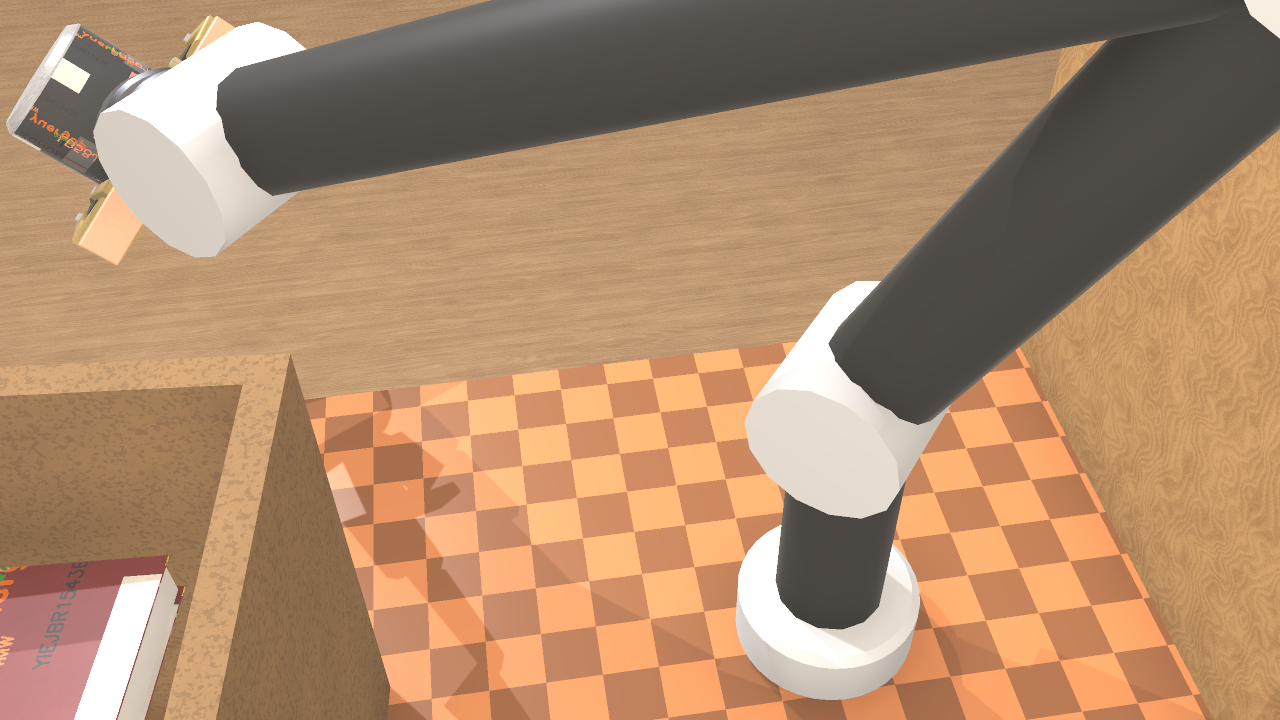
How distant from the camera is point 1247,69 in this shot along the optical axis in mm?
307

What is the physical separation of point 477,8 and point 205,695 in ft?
0.732

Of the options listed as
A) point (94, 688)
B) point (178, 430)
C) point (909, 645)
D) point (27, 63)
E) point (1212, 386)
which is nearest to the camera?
point (94, 688)

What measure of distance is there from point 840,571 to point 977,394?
0.220 m

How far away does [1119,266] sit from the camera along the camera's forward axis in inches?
23.89

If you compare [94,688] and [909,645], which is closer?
[94,688]

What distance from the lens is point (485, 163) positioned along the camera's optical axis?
2.093 metres

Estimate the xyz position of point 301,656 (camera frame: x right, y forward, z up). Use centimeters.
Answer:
(-11.5, 42.6, -10.1)

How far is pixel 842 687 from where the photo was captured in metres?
0.567

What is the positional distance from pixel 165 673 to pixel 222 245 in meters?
0.200

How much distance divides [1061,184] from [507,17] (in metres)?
0.173

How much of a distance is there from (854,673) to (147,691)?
0.970ft

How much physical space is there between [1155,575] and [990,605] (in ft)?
0.262

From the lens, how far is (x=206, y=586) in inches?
14.30

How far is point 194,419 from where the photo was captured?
1.415 ft

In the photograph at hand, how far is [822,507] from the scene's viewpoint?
490mm

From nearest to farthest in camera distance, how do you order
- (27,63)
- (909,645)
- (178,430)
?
(178,430)
(909,645)
(27,63)

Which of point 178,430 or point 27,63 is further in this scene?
point 27,63

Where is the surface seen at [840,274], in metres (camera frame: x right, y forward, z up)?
(0.301, 1.883, 0.128)

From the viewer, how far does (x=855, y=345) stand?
0.450 metres

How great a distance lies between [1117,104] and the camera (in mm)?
335

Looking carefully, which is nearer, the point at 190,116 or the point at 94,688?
the point at 94,688

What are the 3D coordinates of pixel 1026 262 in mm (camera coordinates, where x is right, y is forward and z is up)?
(116, 378, 29)
